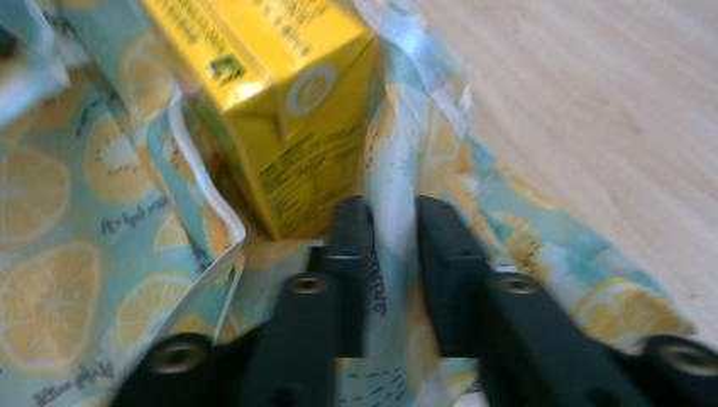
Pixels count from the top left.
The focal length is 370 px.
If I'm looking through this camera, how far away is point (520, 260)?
16cm
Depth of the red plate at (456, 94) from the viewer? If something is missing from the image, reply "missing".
missing
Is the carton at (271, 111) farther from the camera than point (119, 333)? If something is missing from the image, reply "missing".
nope
